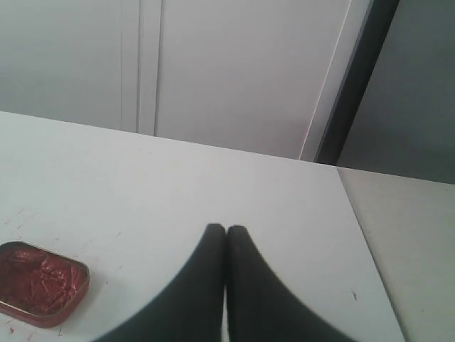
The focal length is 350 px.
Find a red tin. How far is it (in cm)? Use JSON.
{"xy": [39, 281], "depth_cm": 44.3}
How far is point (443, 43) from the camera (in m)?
0.759
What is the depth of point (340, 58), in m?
0.794
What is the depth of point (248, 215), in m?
0.607
